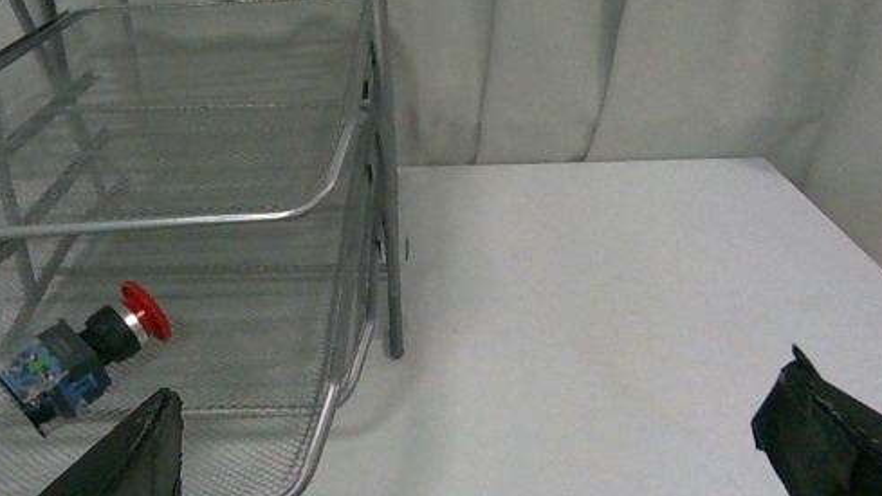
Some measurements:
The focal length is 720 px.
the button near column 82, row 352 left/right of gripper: left
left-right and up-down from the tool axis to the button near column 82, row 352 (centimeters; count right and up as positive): -15.6, -15.3
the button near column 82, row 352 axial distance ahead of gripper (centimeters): 19.2
